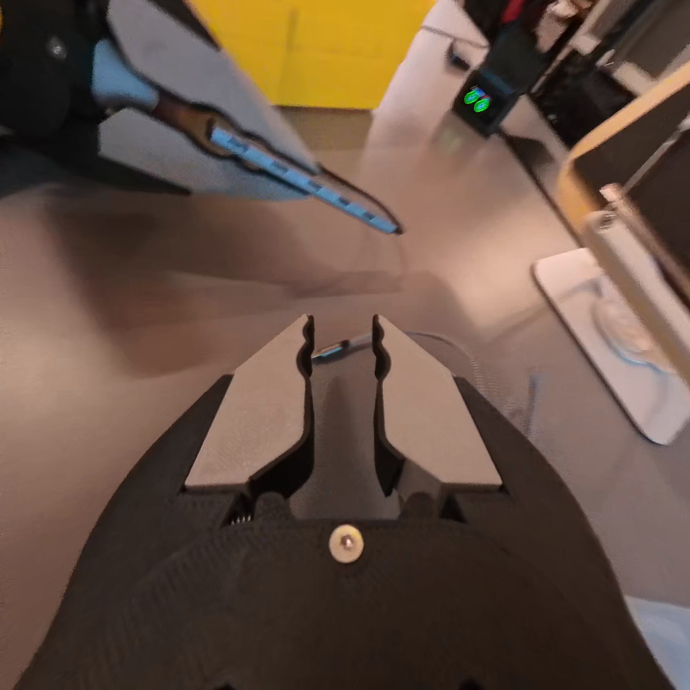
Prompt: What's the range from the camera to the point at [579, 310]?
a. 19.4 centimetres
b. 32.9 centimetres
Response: b. 32.9 centimetres

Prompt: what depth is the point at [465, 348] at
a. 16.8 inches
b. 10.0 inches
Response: b. 10.0 inches

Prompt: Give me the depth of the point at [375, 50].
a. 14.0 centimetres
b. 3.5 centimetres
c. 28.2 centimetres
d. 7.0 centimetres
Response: c. 28.2 centimetres

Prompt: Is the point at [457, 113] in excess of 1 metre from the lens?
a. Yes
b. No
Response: b. No

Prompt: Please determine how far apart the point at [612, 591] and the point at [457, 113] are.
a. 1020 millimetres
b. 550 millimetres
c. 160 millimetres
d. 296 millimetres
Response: b. 550 millimetres

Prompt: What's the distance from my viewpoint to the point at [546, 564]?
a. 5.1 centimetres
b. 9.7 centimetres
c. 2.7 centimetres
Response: a. 5.1 centimetres

